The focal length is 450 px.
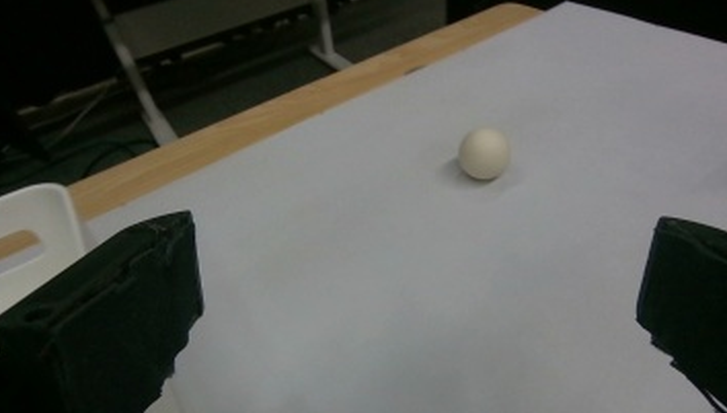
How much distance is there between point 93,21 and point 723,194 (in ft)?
5.564

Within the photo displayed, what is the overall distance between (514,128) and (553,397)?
0.248 metres

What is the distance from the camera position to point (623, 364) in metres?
0.236

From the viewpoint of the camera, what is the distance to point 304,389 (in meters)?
0.245

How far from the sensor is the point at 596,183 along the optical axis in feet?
1.117

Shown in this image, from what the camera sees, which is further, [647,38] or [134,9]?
[134,9]

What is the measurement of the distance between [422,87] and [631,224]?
252mm

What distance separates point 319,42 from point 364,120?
1656 millimetres

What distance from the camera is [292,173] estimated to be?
0.387 meters

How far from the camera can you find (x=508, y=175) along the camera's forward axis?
35.7 centimetres

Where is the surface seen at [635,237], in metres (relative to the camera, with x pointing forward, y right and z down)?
(0.299, 0.187, 0.021)

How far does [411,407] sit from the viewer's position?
0.760 ft

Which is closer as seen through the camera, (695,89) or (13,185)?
(695,89)

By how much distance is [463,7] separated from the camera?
1.588 metres

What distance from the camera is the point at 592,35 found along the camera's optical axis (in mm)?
521

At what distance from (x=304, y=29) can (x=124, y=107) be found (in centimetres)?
94.4

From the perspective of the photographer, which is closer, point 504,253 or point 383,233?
point 504,253

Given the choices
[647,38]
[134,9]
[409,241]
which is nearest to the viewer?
[409,241]

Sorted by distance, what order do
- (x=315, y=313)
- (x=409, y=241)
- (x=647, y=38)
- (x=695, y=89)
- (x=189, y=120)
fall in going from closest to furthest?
(x=315, y=313)
(x=409, y=241)
(x=695, y=89)
(x=647, y=38)
(x=189, y=120)

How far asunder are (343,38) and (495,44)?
1784 millimetres

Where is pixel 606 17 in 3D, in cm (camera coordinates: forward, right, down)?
(55.4, 30.7, -23.9)

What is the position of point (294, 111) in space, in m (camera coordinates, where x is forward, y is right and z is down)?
(0.505, -0.077, -0.106)

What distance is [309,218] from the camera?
345 mm
